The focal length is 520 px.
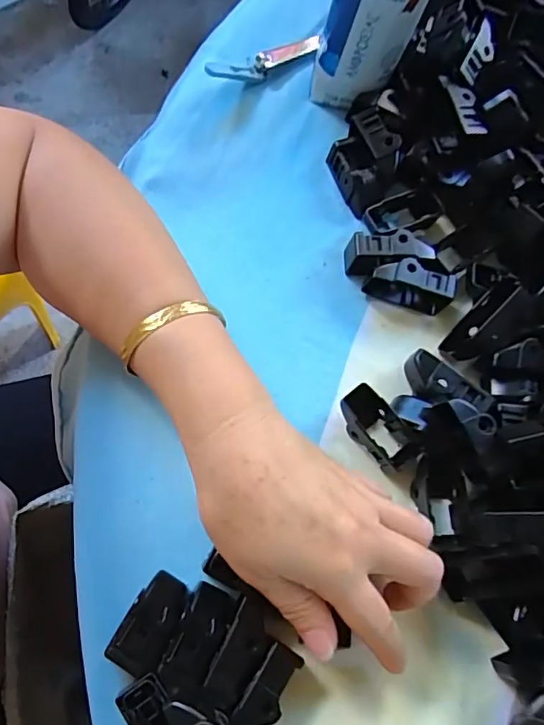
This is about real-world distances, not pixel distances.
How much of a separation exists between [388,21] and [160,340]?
23.4cm

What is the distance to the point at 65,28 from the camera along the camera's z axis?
1.533 meters

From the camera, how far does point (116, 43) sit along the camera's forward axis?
1.561 meters

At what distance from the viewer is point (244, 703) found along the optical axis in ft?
0.745

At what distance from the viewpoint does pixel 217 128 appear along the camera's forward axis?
372 millimetres

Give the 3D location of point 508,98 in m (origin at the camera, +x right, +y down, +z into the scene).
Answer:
(0.126, -0.147, 0.359)

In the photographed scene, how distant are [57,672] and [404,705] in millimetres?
344

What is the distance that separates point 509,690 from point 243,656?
0.147m

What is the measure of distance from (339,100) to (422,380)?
0.200 metres

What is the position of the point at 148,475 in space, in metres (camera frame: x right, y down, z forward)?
(-0.073, 0.066, 0.272)

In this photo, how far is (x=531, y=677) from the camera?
0.876ft

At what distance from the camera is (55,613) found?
46.3 cm

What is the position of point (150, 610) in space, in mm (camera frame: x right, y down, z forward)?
(-63, 125, 234)

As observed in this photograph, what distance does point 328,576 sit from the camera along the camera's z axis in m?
0.219

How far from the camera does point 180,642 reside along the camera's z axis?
0.234m

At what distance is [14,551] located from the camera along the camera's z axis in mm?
382

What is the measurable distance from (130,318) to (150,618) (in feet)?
0.484
